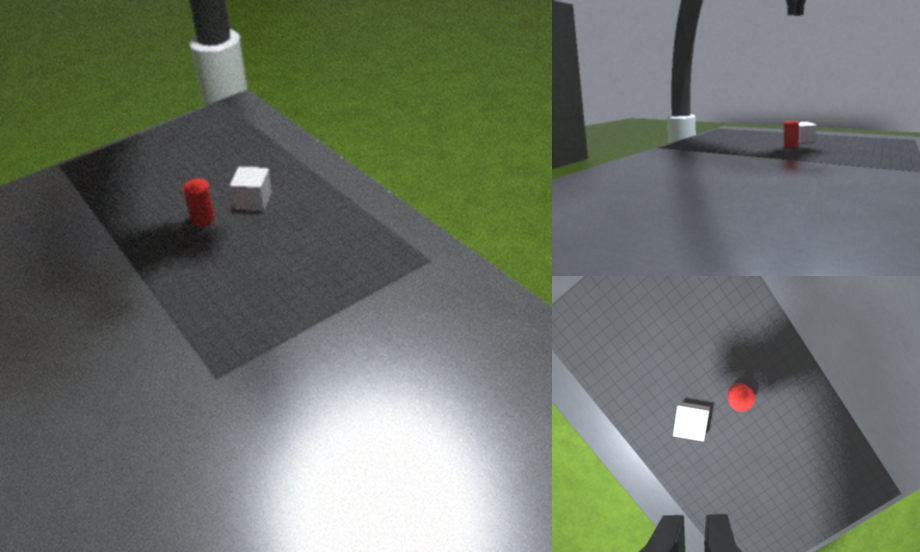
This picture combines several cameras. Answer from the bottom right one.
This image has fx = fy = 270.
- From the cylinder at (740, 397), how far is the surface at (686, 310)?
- ~14 cm
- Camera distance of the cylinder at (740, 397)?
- ~32 cm
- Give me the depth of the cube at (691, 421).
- ~34 cm
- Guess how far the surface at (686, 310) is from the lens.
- ~35 cm
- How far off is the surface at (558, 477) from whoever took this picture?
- ~105 cm
